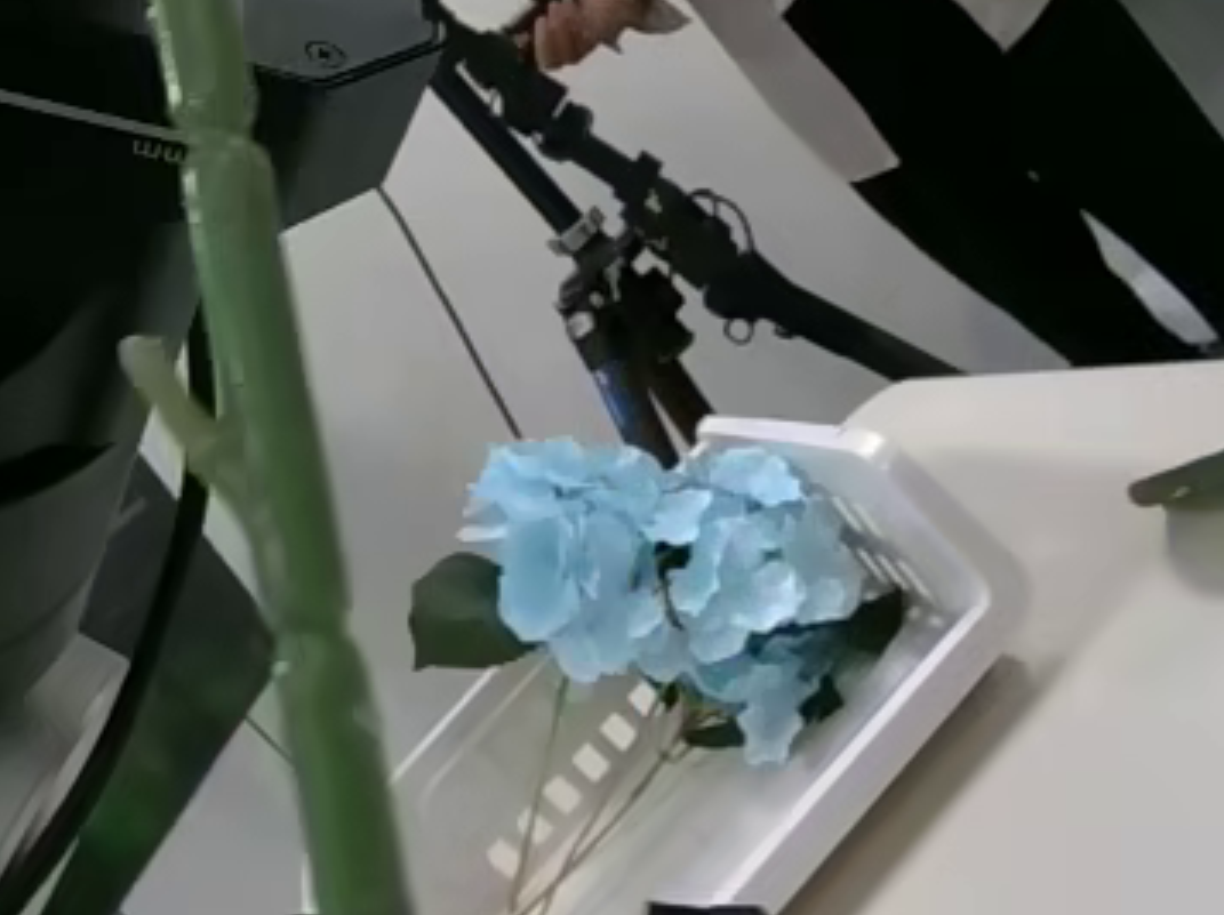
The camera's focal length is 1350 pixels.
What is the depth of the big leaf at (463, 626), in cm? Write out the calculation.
True size ≈ 6.3 cm
Endpoints: (446, 556), (474, 669)
Size in the image = √((474 − 446)² + (669 − 556)²) = 116 px
Depth = focal length × true size ÷ size in the image = 1350 × 6.3 ÷ 116 = 73.3 cm
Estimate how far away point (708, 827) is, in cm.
68.7
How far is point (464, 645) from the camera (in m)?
0.693
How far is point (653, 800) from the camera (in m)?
0.757
